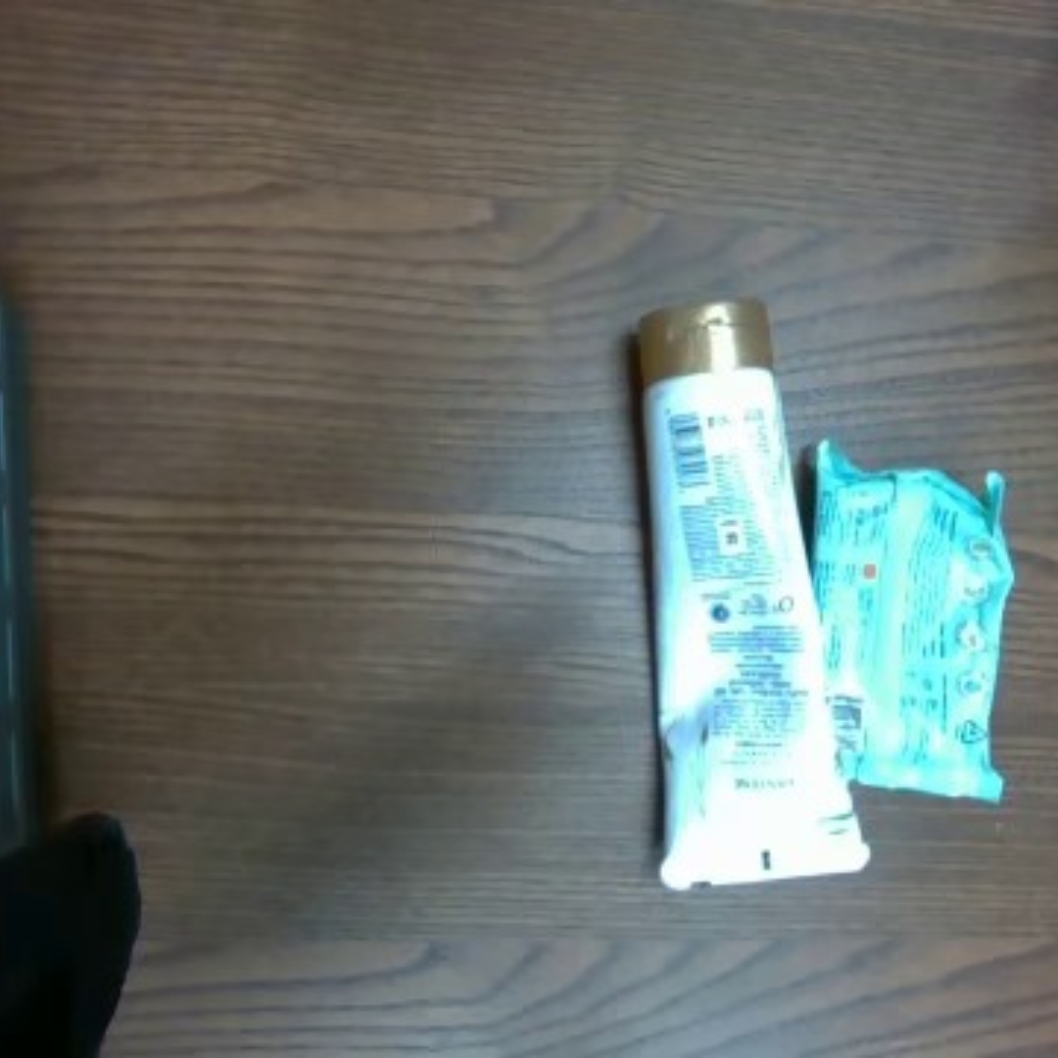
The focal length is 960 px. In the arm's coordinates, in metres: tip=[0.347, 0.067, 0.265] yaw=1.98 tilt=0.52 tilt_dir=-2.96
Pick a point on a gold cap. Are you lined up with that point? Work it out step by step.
Gold cap: at (697, 339)
Where the gripper would land: (523, 654)
Error right in the image ≈ 0.056 m
Error up in the image ≈ 0.112 m
Image right, in the arm's axes = (cos(yaw), sin(yaw)) = (cos(1.98), sin(1.98)) = (-0.398, 0.917)
Image up, in the arm's axes = (-sin(yaw), cos(yaw)) = (-0.917, -0.398)
Move = error right × image right + error up × image up = 0.056 × (-0.398, 0.917) + 0.112 × (-0.917, -0.398) = (-0.125, 0.007) m
Target = tip + move = (0.347, 0.067) + (-0.125, 0.007) = (0.222, 0.074) m
Distance to move = √((-0.125)² + 0.007²) = 0.125 m
Lined up (within 0.02 m)? 0.125 ≥ 0.02, so no
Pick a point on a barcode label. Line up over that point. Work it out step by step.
Barcode label: at (686, 427)
Where the gripper would land: (523, 654)
Error right in the image ≈ 0.053 m
Error up in the image ≈ 0.082 m
Image right, in the arm's axes = (cos(yaw), sin(yaw)) = (cos(1.98), sin(1.98)) = (-0.398, 0.917)
Image up, in the arm's axes = (-sin(yaw), cos(yaw)) = (-0.917, -0.398)
Move = error right × image right + error up × image up = 0.053 × (-0.398, 0.917) + 0.082 × (-0.917, -0.398) = (-0.096, 0.016) m
Target = tip + move = (0.347, 0.067) + (-0.096, 0.016) = (0.251, 0.083) m
Distance to move = √((-0.096)² + 0.016²) = 0.097 m
Lined up already (within 0.02 m)? 0.097 ≥ 0.02, so no
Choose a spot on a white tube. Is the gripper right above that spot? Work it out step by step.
White tube: at (756, 803)
Where the gripper would land: (523, 654)
Error right in the image ≈ 0.082 m
Error up in the image ≈ -0.051 m
Image right, in the arm's axes = (cos(yaw), sin(yaw)) = (cos(1.98), sin(1.98)) = (-0.398, 0.917)
Image up, in the arm's axes = (-sin(yaw), cos(yaw)) = (-0.917, -0.398)
Move = error right × image right + error up × image up = 0.082 × (-0.398, 0.917) + (-0.051) × (-0.917, -0.398) = (0.014, 0.095) m
Target = tip + move = (0.347, 0.067) + (0.014, 0.095) = (0.361, 0.162) m
Distance to move = √(0.014² + 0.095²) = 0.096 m
Lined up (within 0.02 m)? 0.096 ≥ 0.02, so no
